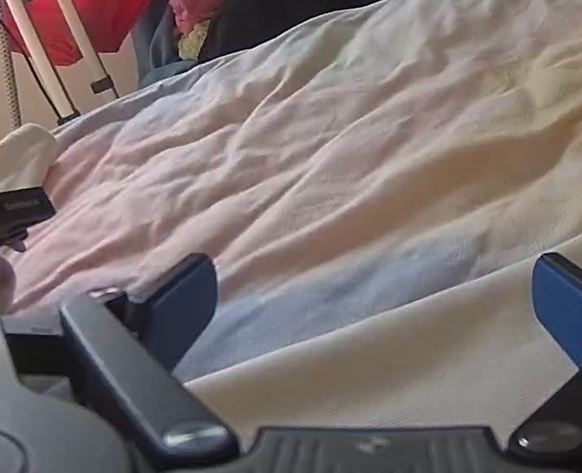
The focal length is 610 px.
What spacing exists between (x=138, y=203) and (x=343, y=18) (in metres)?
0.309

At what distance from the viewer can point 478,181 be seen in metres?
0.317

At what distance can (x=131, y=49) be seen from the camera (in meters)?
1.450

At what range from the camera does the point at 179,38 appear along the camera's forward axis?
137.9 centimetres

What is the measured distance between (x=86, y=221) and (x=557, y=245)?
334 millimetres

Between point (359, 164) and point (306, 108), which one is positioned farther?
point (306, 108)

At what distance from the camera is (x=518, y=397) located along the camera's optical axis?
0.641 ft

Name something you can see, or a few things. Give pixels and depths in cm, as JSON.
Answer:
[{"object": "bed", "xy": [528, 68], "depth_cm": 39.8}]

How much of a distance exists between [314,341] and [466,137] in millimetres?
169

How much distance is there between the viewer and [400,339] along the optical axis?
24.0cm

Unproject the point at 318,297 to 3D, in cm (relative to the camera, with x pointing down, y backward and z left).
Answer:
(2.8, -28.1, -1.2)

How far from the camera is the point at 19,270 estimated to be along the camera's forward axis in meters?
0.422

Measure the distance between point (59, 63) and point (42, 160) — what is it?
0.824 m

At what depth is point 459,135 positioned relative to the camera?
0.356 metres

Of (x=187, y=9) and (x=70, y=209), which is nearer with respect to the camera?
(x=70, y=209)

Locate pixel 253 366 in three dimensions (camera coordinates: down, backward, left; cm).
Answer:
(5.5, -25.3, 1.7)

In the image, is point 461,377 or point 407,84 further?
point 407,84

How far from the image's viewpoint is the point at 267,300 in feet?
0.955
